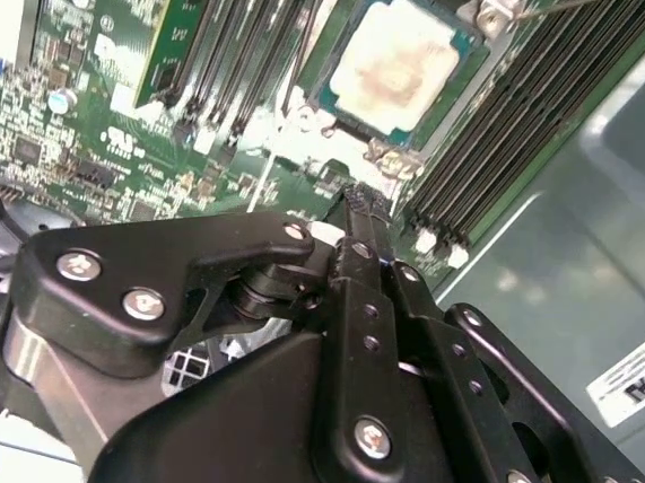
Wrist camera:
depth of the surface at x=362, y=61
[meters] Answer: The camera is 0.181 m from the surface at x=362, y=61.
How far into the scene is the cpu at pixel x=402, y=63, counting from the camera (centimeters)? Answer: Close to 18.2 cm.
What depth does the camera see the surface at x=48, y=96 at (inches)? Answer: Roughly 7.7 in from the viewpoint.
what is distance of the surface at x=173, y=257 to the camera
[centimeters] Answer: Roughly 8.3 cm from the viewpoint.
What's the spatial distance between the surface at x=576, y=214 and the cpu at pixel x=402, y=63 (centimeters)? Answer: About 9.8 cm, straight-line.
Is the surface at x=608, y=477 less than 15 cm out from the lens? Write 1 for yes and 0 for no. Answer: 1
